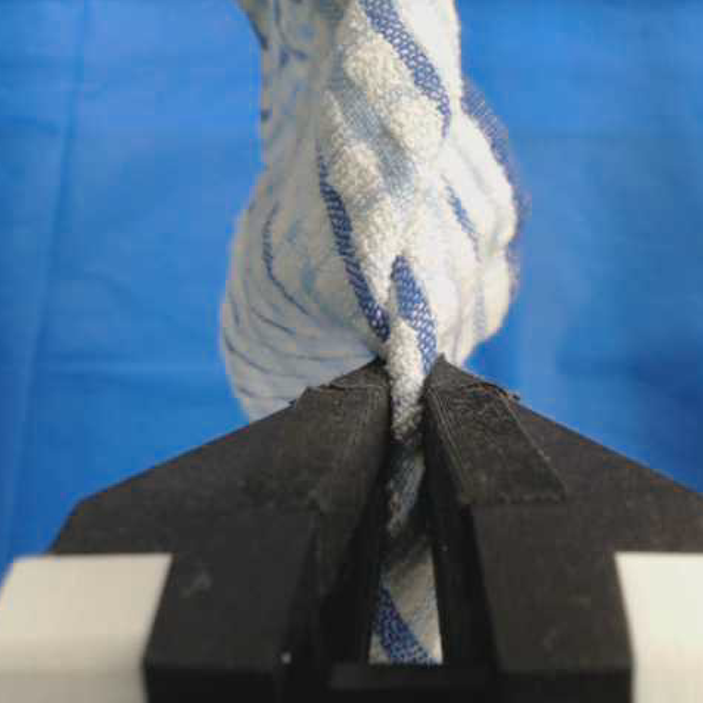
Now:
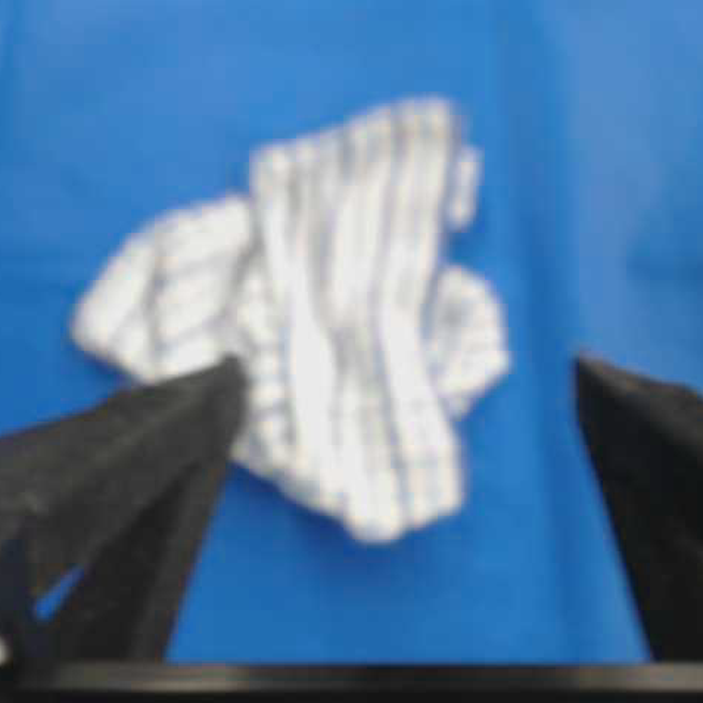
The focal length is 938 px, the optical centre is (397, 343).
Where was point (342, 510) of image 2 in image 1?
hidden
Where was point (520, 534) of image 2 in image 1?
hidden
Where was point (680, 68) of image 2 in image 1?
[610, 212]
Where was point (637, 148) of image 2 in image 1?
[574, 277]
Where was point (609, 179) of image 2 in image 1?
[551, 302]
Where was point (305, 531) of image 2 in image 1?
hidden
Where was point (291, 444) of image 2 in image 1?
hidden
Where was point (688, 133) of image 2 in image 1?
[616, 265]
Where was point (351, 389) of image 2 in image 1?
hidden
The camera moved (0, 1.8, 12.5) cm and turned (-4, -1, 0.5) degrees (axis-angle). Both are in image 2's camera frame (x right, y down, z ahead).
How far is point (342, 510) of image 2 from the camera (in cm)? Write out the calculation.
In image 1: hidden, so can't triangulate
Depth ≈ 41.2 cm
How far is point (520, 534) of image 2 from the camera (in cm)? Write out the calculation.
In image 1: hidden, so can't triangulate
Depth ≈ 45.3 cm
